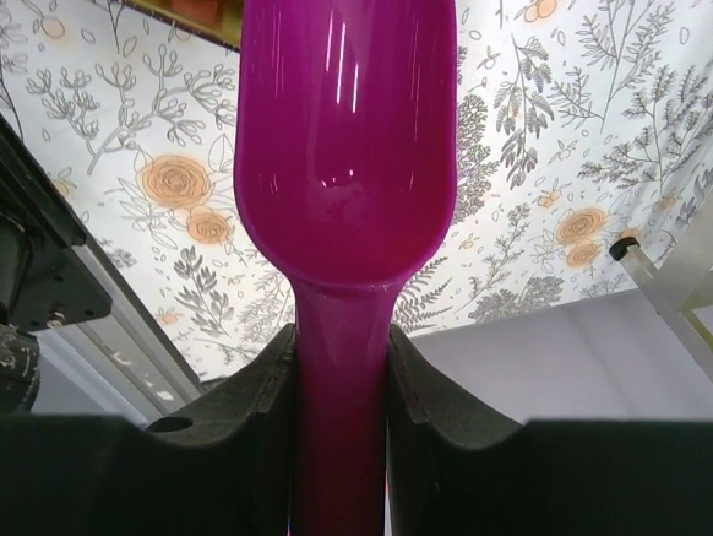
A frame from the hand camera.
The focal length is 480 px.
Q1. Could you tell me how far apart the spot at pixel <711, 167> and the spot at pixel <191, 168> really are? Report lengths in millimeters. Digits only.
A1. 371

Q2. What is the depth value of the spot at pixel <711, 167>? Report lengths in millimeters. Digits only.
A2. 361

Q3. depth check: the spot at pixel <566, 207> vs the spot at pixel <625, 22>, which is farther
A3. spot at pixel <566, 207>

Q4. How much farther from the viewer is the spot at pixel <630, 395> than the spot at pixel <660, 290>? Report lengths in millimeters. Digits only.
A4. 88

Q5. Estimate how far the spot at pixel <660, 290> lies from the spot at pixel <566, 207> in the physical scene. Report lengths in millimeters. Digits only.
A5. 98

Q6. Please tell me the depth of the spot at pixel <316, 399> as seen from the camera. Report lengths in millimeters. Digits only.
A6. 112

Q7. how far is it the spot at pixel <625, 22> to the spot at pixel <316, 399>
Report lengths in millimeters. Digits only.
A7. 267

